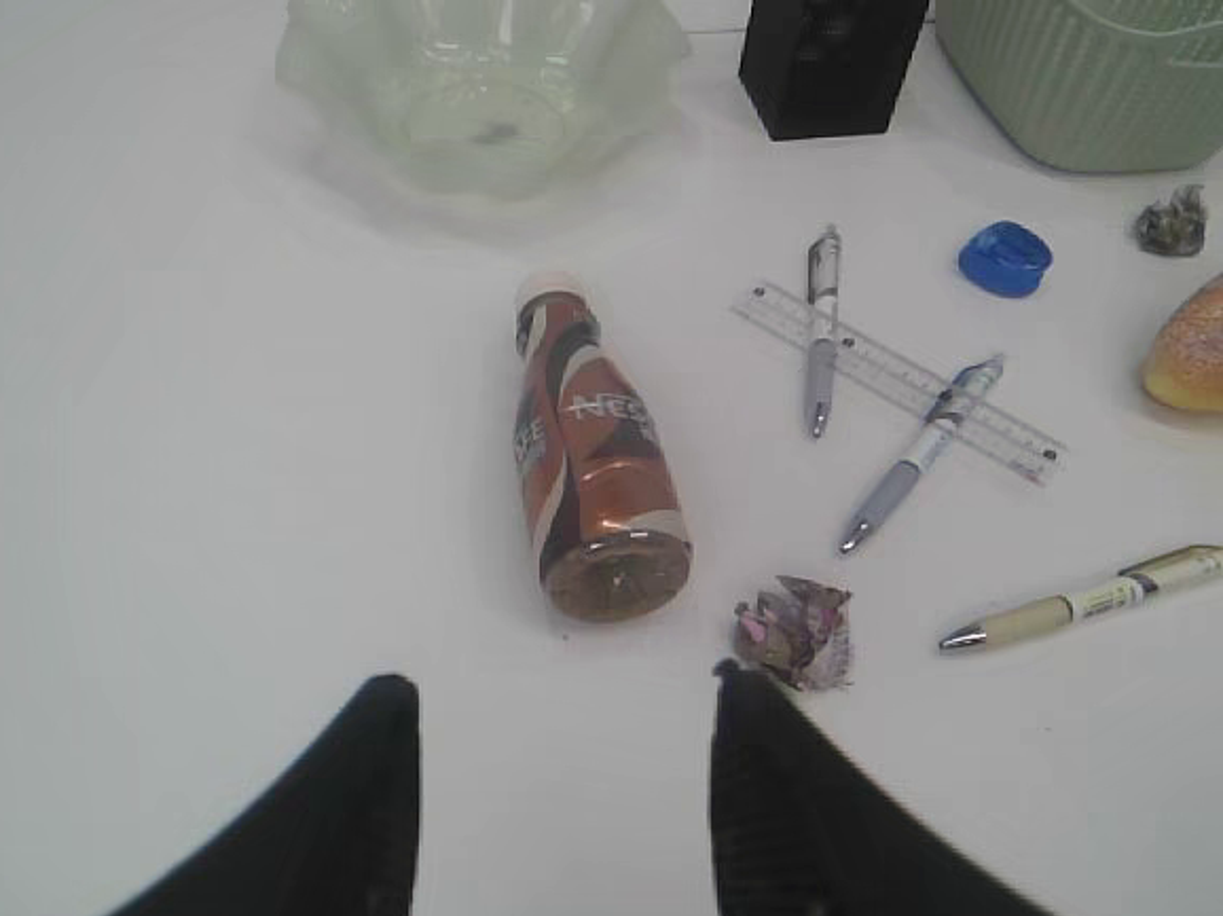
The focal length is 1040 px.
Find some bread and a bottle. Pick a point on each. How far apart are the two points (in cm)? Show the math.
Bread: pixel (1183, 371), depth ≈ 46.0 cm
Bottle: pixel (599, 498), depth ≈ 36.6 cm
Offset in the image plane ≈ 26.6 cm
Depth offset = 46.0 - 36.6 = 9.4 cm
Distance = sqrt(offset in the image plane^2 + depth offset^2) = sqrt(26.6^2 + 9.4^2) = 28.2 cm
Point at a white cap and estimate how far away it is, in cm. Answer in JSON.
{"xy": [538, 284], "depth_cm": 46.3}
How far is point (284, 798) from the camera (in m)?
0.089
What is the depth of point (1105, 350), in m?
0.508
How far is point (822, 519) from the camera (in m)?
0.436
